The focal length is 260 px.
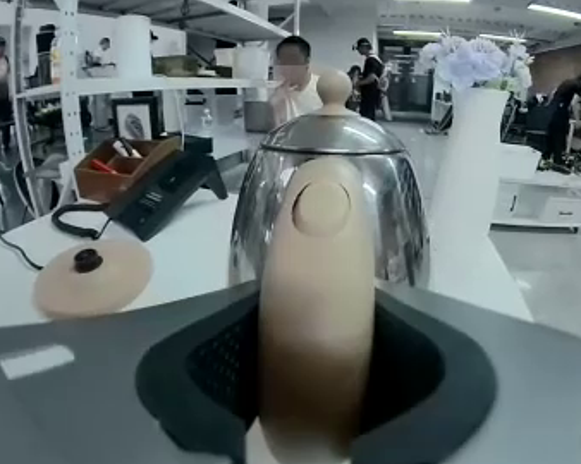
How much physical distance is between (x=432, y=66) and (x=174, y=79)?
3.329 ft

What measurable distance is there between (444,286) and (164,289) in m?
0.34

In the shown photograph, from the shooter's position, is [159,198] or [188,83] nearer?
[159,198]

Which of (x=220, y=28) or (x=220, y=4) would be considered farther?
(x=220, y=28)

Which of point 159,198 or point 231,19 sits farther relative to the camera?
point 231,19

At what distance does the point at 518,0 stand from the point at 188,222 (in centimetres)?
539.7

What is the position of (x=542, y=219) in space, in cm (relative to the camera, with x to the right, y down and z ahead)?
(184.9, 4.0, 146.2)

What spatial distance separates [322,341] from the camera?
8.9 cm

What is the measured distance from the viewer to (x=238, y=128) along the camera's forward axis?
75.46 inches

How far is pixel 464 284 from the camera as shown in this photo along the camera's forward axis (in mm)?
293

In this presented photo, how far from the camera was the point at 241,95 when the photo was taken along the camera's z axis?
1.82 meters

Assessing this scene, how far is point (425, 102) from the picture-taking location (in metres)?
4.50

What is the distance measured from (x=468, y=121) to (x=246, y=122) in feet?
6.18

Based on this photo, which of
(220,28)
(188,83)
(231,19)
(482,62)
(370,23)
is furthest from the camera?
(370,23)

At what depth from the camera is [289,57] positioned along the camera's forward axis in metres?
1.24

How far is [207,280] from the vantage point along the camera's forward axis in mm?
340

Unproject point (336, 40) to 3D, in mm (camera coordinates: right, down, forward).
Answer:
(837, -3722, 4125)

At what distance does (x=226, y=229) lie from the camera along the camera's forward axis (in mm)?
444

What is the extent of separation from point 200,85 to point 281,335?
4.104 feet

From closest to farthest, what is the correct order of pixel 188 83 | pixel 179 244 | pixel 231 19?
pixel 179 244 → pixel 188 83 → pixel 231 19

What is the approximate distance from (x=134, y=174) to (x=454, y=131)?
1.806 ft

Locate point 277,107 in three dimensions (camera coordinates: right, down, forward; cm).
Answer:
(-9.4, -74.9, 146.5)

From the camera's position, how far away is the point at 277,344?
0.09m
